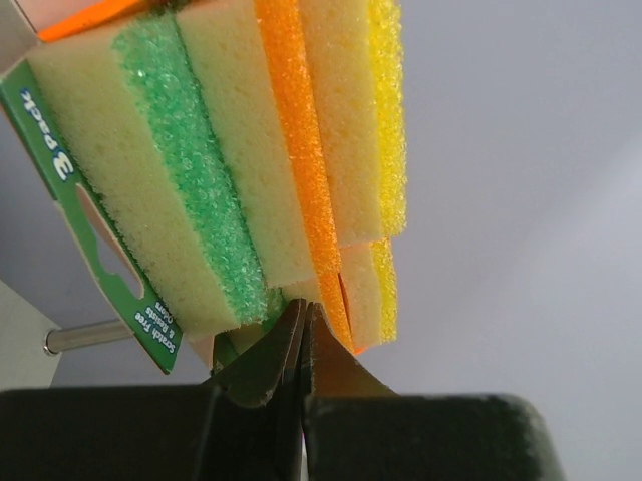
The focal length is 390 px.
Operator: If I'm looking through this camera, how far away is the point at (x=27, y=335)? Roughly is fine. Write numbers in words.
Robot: forty centimetres
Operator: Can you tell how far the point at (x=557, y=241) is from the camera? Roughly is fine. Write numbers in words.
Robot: forty-five centimetres
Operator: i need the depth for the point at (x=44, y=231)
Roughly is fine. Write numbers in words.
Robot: forty-seven centimetres
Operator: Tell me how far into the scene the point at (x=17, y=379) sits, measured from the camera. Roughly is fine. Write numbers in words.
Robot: thirty-eight centimetres
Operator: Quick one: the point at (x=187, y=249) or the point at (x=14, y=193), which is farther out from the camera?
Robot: the point at (x=14, y=193)
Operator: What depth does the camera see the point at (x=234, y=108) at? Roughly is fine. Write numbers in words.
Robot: eight centimetres
